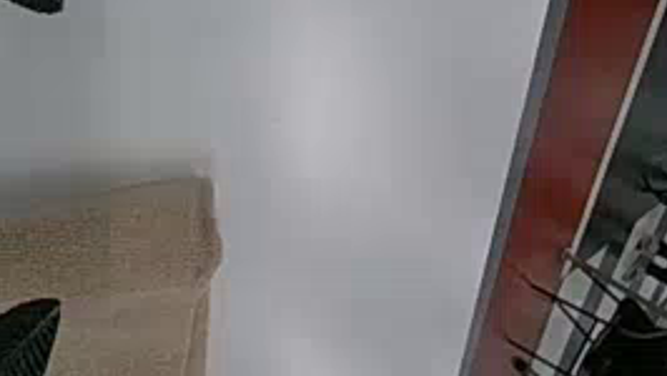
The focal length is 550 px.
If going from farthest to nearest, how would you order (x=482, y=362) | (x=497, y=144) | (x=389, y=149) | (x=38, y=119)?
(x=482, y=362)
(x=497, y=144)
(x=389, y=149)
(x=38, y=119)

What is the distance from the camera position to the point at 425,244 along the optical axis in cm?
54.0

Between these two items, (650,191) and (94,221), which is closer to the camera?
(94,221)

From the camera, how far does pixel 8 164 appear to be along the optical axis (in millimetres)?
241

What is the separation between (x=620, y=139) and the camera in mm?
3038

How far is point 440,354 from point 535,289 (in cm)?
287.2

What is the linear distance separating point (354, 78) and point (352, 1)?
0.178 feet

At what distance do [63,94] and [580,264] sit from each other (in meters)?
3.517

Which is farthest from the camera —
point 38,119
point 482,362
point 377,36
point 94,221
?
point 482,362

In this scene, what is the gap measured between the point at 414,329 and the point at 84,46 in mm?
488

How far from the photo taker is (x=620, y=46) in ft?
8.336

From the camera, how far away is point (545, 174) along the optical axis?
2647 millimetres

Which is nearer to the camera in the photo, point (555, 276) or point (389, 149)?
point (389, 149)

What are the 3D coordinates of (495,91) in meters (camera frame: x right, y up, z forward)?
(0.141, 0.086, 0.489)

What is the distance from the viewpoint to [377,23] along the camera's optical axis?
354 millimetres

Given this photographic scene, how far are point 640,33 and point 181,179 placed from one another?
284.2 centimetres

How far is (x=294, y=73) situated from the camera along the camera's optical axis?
32.8 centimetres

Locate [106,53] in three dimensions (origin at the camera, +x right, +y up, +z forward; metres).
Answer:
(-0.108, 0.064, 0.246)

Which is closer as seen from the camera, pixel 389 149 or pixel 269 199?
pixel 269 199

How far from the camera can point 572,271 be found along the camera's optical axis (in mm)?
3591

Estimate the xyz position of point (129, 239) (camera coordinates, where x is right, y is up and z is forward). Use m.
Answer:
(-0.112, -0.028, 0.291)

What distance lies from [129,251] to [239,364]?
0.604 ft

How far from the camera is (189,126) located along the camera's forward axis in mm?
297
